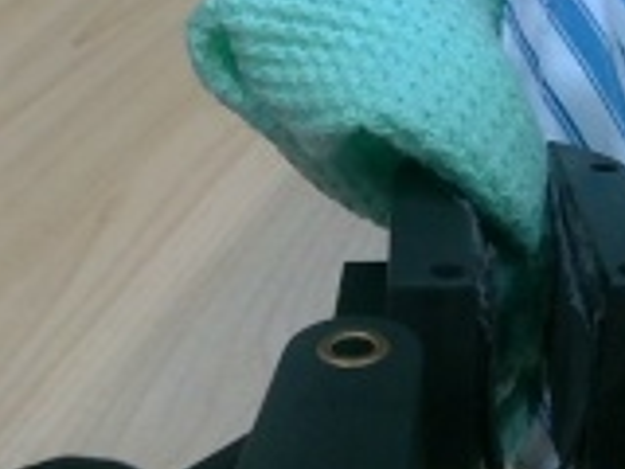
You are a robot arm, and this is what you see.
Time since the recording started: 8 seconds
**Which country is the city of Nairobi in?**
Kenya

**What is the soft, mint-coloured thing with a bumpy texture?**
A textured cloth

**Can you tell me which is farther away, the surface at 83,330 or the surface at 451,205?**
the surface at 83,330

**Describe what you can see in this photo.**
A black gripper is pinching a light green textured cloth between its jaws. Behind it is a pale surface with a wood-grain look. Something white with blue stripes shows in the top right corner.

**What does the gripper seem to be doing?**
It seems to be picking up or moving a piece of cloth.

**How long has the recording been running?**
It has been running for 8 seconds.

